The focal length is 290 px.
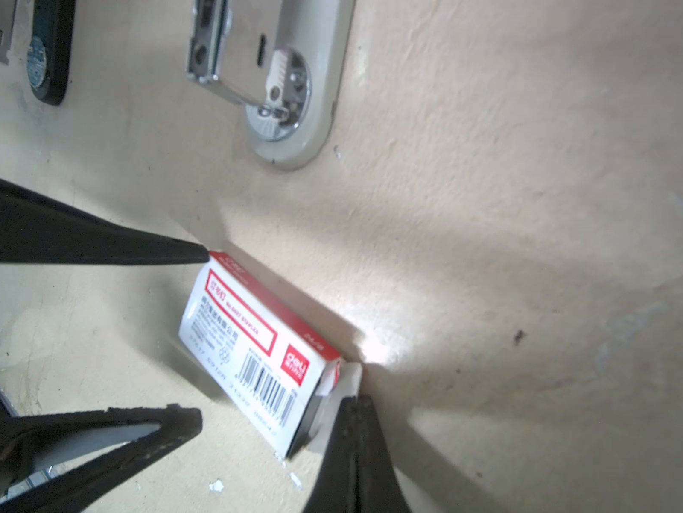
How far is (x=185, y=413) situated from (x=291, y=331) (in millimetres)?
70

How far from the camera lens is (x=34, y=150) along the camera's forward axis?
0.738 ft

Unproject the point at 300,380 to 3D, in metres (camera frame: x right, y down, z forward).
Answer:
(-0.013, 0.038, 0.095)

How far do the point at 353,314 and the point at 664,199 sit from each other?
0.273 feet

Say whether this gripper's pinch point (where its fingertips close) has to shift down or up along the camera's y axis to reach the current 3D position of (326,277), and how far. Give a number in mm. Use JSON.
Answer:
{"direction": "up", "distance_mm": 42}

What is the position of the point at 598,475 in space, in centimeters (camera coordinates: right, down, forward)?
(6.4, 5.0, 6.8)

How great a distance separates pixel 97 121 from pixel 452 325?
0.724 feet

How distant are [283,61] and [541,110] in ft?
0.254

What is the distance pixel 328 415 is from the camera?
3.88 inches

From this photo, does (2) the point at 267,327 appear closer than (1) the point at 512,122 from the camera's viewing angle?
No

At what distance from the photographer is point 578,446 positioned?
0.070 m

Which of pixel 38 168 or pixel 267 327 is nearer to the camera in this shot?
pixel 267 327

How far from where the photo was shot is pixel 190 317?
4.89 inches

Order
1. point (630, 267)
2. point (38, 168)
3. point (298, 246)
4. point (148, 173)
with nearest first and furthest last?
1. point (630, 267)
2. point (298, 246)
3. point (148, 173)
4. point (38, 168)

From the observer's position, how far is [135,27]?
0.153 m

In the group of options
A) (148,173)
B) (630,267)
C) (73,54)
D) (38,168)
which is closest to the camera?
(630,267)

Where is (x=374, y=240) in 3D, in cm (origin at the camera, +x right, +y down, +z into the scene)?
(1.1, -0.5, 9.4)

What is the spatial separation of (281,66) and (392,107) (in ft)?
0.126

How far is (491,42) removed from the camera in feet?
0.242

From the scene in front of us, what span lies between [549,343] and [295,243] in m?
0.084

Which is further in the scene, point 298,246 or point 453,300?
point 298,246

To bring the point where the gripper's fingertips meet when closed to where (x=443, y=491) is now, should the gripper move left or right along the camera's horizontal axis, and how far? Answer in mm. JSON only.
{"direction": "right", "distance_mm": 28}

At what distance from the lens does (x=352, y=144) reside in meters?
0.096

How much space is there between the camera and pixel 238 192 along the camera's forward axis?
12.3cm

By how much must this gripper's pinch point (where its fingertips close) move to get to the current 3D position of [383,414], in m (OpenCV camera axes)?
(0.010, 0.000, 0.001)

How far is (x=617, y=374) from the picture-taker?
0.065 m

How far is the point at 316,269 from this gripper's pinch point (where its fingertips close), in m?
0.048
